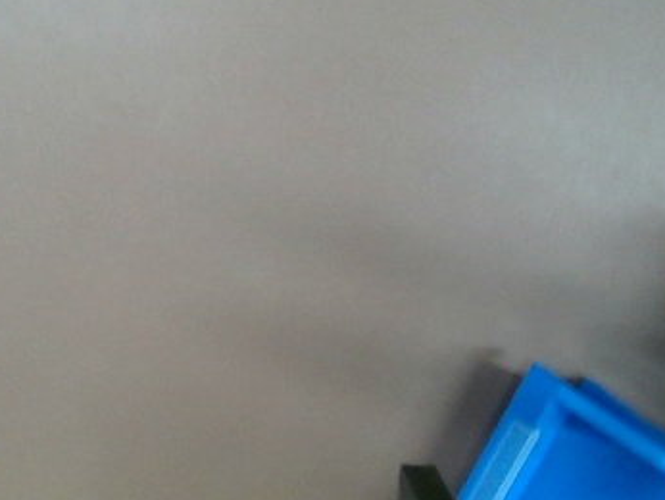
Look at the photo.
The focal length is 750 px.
[request] Say the depth of the spot at pixel column 245, row 20.
[reply] About 0.610 m.
[request] What's the range from the camera to the spot at pixel column 581, row 300?
[reply] About 0.700 m.
[request] Could you work out the distance between the spot at pixel column 131, row 108 and the spot at pixel column 245, row 20?
[reply] About 0.120 m.
[request] What's the range from the camera to the spot at pixel column 306, row 441?
[reply] About 0.692 m.
[request] Using depth, how far is the spot at pixel column 306, row 441 from the spot at pixel column 89, row 402?
[reply] About 0.202 m.
[request] How far does the spot at pixel column 131, row 108 lie from the point of view of this shot?
[reply] About 0.611 m.
